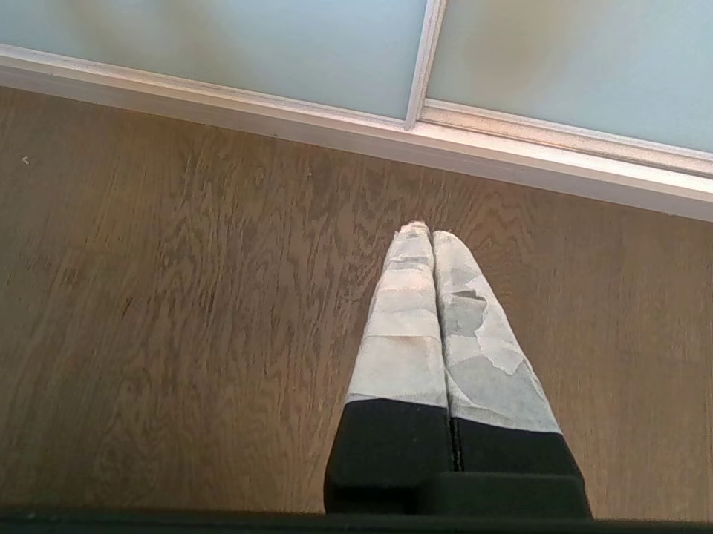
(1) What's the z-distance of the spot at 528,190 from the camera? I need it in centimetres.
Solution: 74.3 cm
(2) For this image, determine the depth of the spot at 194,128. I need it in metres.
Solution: 0.754 m
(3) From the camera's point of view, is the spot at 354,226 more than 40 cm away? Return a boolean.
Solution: true
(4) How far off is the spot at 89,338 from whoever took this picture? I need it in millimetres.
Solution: 675 mm
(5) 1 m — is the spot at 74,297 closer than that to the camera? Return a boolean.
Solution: true
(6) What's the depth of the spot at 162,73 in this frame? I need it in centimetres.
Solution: 68.5 cm
